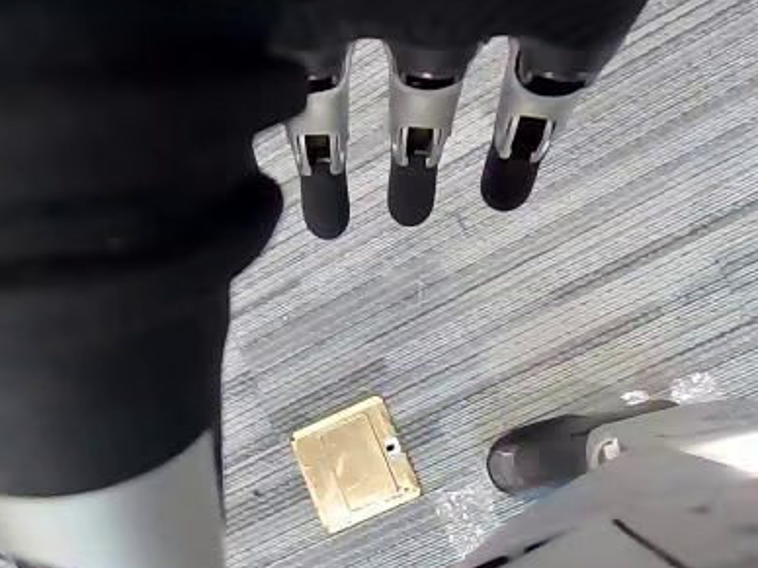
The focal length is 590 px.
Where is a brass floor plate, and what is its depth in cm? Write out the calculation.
Position in the image: (358, 467)
Edges: (333, 415), (376, 516)
Span in the image = √((376 − 333)² + (516 − 415)²) = 110 px
Real span ≈ 11.5 cm
Distance = focal length × real span / span in the image = 590 × 11.5 / 110 = 61.7 cm
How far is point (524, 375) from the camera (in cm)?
60.5
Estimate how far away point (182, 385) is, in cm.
6.2
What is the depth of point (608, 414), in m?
0.582
